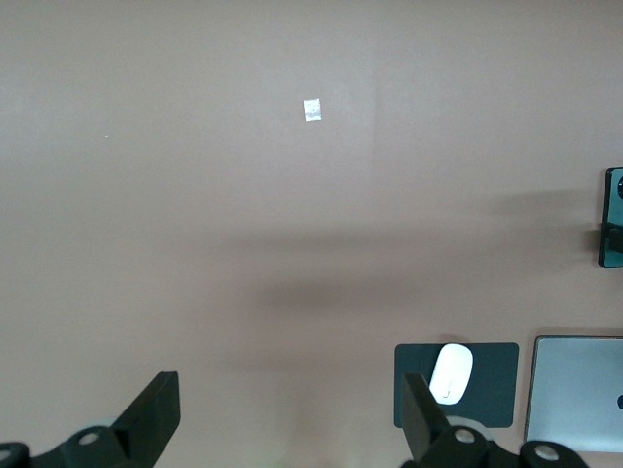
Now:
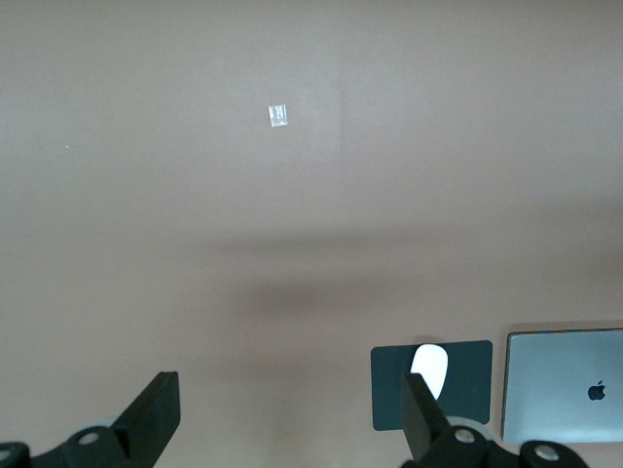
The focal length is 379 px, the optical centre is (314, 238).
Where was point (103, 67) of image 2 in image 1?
[143, 59]
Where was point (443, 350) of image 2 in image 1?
[468, 350]
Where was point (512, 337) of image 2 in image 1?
[540, 341]
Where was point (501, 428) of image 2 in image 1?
[525, 432]
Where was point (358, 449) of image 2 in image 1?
[378, 446]
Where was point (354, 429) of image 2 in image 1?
[375, 425]
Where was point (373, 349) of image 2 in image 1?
[397, 346]
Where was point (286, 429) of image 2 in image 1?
[307, 422]
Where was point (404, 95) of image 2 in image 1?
[440, 92]
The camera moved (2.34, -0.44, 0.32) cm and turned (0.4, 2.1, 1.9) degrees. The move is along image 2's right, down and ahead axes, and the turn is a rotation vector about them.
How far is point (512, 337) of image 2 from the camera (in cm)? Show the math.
Match in image 1: (540, 341)
Lens distortion: small
Without the rotation = (540, 341) rotated by (-0.4, -2.1, -1.9) degrees = (525, 334)
Shift in x = 525 - 512 = 13 px
Pixels from centre = 525 - 314 = 211 px
Depth = (focal length · move right - pixels from centre · move ahead) / shift = (379 · 2.34 - 211 · 0.32) / 13 = (886.86 - 67.52) / 13 = 819.34 / 13 = 63.0 cm
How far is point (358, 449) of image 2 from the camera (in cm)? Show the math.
Match in image 1: (378, 446)
Lens distortion: small
Without the rotation = (378, 446) rotated by (-0.4, -2.1, -1.9) degrees = (371, 446)
Shift in x = 371 - 358 = 13 px
Pixels from centre = 371 - 314 = 57 px
Depth = (focal length · move right - pixels from centre · move ahead) / shift = (379 · 2.34 - 57 · 0.32) / 13 = (886.86 - 18.24) / 13 = 868.62 / 13 = 66.8 cm
